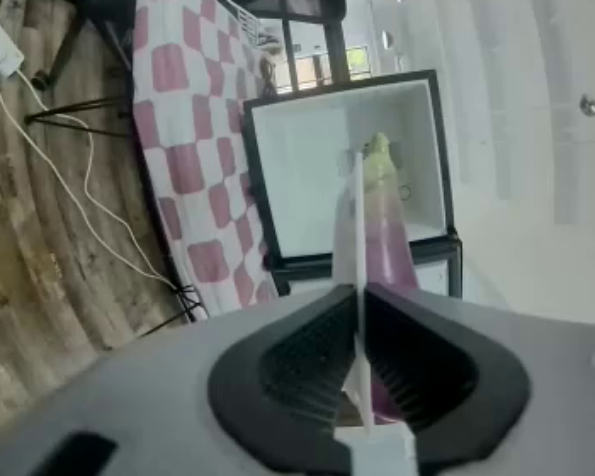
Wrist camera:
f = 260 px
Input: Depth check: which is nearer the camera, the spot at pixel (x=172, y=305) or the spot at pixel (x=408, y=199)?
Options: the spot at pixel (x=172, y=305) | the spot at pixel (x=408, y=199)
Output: the spot at pixel (x=408, y=199)
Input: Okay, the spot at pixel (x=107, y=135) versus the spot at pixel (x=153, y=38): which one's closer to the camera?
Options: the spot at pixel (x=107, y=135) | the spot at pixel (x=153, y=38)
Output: the spot at pixel (x=153, y=38)
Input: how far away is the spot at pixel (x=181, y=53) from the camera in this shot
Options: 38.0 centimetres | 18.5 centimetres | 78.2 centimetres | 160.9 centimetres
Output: 38.0 centimetres
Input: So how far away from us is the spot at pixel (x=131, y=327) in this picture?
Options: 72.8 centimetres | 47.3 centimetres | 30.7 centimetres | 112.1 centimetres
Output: 112.1 centimetres
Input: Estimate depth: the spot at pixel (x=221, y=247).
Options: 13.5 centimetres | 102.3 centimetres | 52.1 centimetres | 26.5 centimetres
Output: 52.1 centimetres
